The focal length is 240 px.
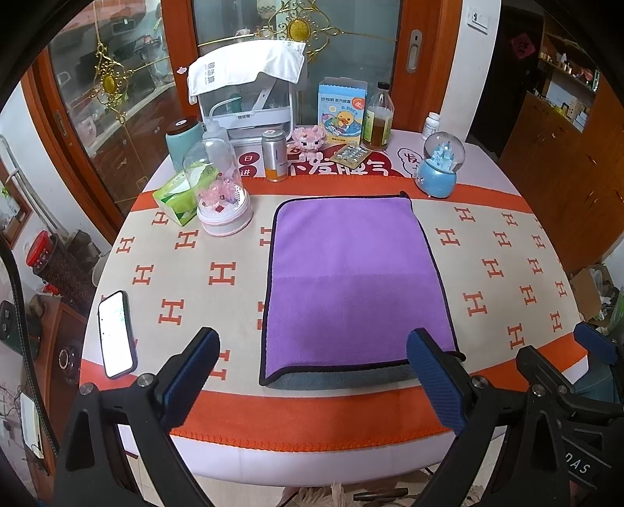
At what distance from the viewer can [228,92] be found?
499 millimetres

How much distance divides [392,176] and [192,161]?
0.45 metres

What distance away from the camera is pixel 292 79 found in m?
0.43

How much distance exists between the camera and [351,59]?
543mm

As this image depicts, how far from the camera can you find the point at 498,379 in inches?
10.80

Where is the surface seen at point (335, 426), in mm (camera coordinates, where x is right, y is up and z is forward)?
(33, -212, 261)

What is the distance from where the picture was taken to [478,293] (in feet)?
1.20

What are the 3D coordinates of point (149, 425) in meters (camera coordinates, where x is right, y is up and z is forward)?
(-0.047, -0.047, 0.046)

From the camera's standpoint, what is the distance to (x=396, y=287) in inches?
14.57

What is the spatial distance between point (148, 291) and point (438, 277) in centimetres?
52.0

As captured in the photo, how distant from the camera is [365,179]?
0.52m

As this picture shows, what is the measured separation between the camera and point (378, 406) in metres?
0.27

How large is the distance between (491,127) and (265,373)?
3.45m

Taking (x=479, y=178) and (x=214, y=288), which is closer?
(x=214, y=288)

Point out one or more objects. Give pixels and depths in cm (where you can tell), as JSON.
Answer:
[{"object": "purple towel", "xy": [351, 281], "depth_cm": 37.6}, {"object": "glass dome", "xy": [222, 191]}, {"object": "phone", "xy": [116, 335], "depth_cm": 30.5}]

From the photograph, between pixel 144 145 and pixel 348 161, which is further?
pixel 144 145

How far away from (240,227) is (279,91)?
0.37 meters

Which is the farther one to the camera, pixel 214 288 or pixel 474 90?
pixel 474 90
